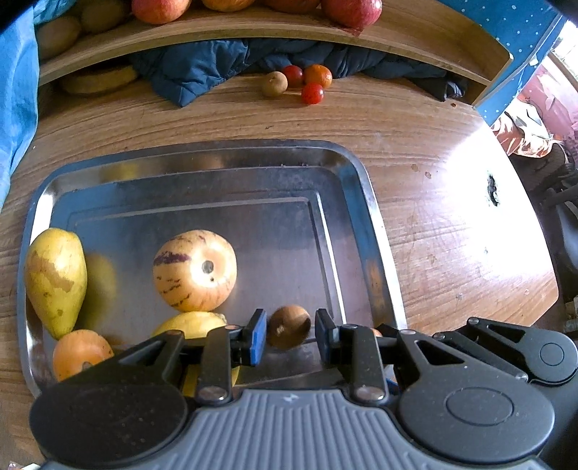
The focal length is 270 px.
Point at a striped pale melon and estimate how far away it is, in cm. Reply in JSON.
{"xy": [195, 269], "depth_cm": 13.9}
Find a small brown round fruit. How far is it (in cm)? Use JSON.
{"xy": [289, 327], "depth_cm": 14.6}
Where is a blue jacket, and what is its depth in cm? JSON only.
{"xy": [202, 69], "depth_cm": 21.6}
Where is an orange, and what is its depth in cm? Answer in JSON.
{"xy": [80, 351], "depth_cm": 11.1}
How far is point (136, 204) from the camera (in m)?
0.18
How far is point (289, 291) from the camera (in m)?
0.19
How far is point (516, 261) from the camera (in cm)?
25.1
